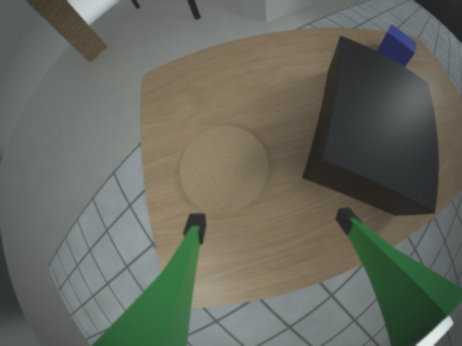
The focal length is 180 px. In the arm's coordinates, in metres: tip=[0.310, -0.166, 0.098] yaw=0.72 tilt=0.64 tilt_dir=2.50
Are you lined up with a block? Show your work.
Block: pixel (392, 50)
Going straight down, the gripper lands at: (271, 216)
Offset right in the image ≈ 0.213 m
Offset up in the image ≈ 0.216 m
Image right, in the arm's axes = (cos(yaw), sin(yaw)) = (cos(0.72), sin(0.72)) = (0.752, 0.659)
Image up, in the arm's axes = (-sin(yaw), cos(yaw)) = (-0.659, 0.752)
Move = offset right × image right + offset up × image up = 0.213 × (0.752, 0.659) + 0.216 × (-0.659, 0.752) = (0.018, 0.303) m
New position = tip + move = (0.310, -0.166) + (0.018, 0.303) = (0.328, 0.137) m
Distance to move = √(0.018² + 0.303²) = 0.304 m
Lined up (within 0.02 m)? 0.304 ≥ 0.02, so no
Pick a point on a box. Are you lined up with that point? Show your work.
Box: pixel (375, 133)
Going straight down, the gripper lands at: (271, 216)
Offset right in the image ≈ 0.081 m
Offset up in the image ≈ 0.054 m
Image right, in the arm's axes = (cos(yaw), sin(yaw)) = (cos(0.72), sin(0.72)) = (0.752, 0.659)
Image up, in the arm's axes = (-sin(yaw), cos(yaw)) = (-0.659, 0.752)
Move = offset right × image right + offset up × image up = 0.081 × (0.752, 0.659) + 0.054 × (-0.659, 0.752) = (0.025, 0.094) m
New position = tip + move = (0.310, -0.166) + (0.025, 0.094) = (0.335, -0.072) m
Distance to move = √(0.025² + 0.094²) = 0.097 m
Lined up (within 0.02 m)? 0.097 ≥ 0.02, so no
